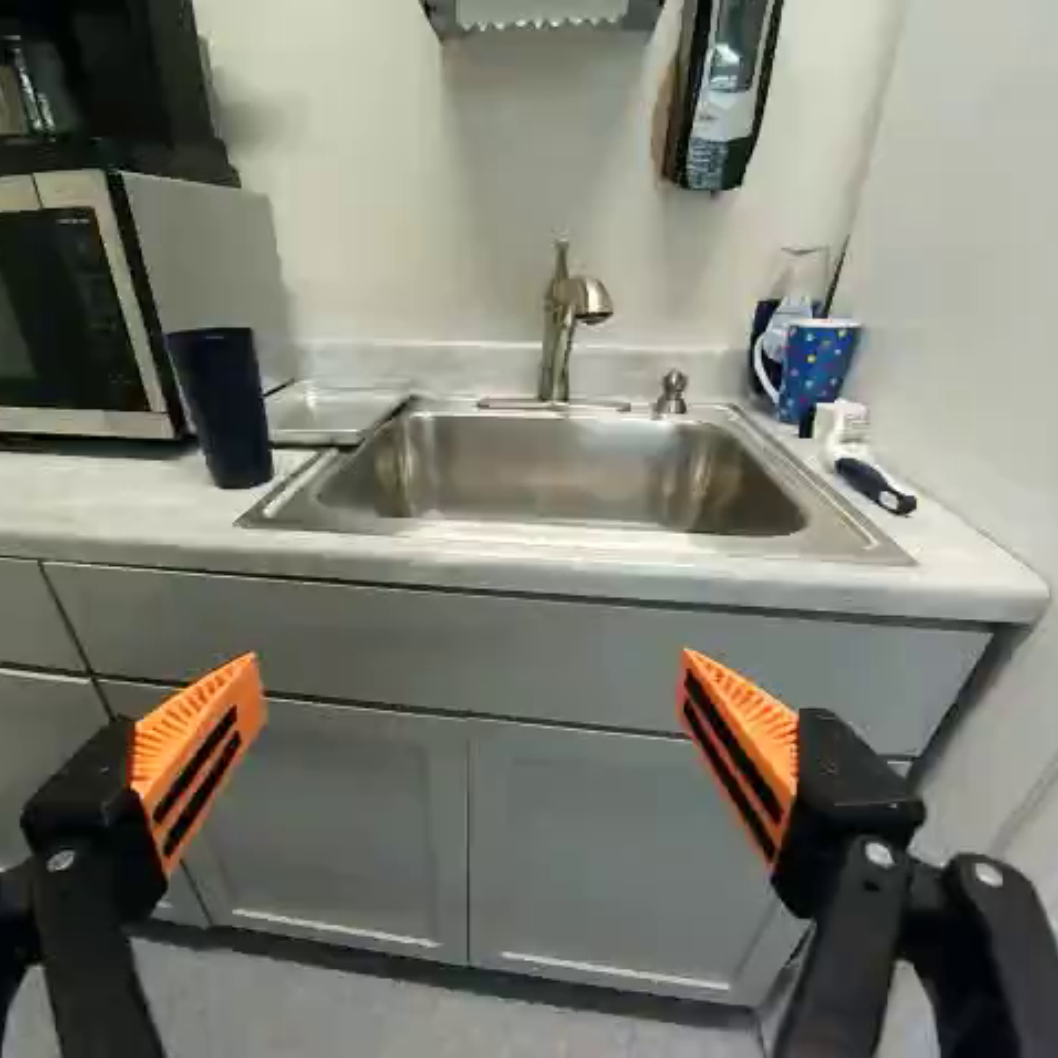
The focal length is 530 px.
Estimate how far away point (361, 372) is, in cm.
98.3
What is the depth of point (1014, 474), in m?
0.446
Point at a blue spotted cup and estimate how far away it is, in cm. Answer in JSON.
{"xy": [822, 348], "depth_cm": 71.0}
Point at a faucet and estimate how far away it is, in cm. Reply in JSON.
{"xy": [574, 299], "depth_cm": 65.5}
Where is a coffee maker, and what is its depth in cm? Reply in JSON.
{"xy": [29, 83], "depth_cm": 59.4}
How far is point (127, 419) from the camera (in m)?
0.654
